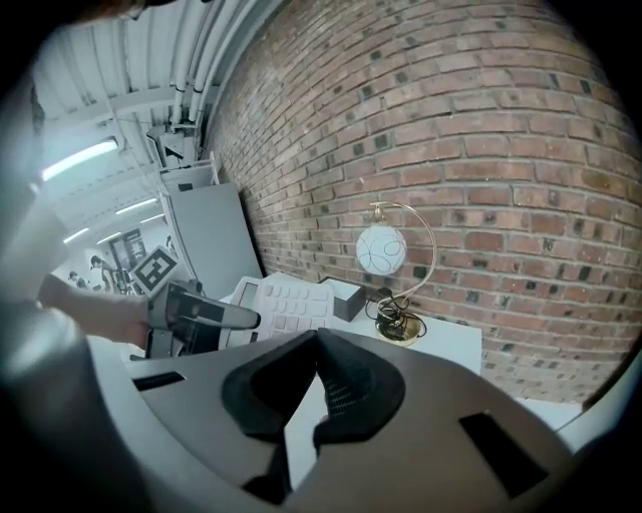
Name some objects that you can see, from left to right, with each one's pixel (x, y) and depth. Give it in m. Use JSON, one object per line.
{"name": "gray cabinet", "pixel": [211, 226], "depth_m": 0.937}
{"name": "gray box", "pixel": [349, 298], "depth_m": 0.513}

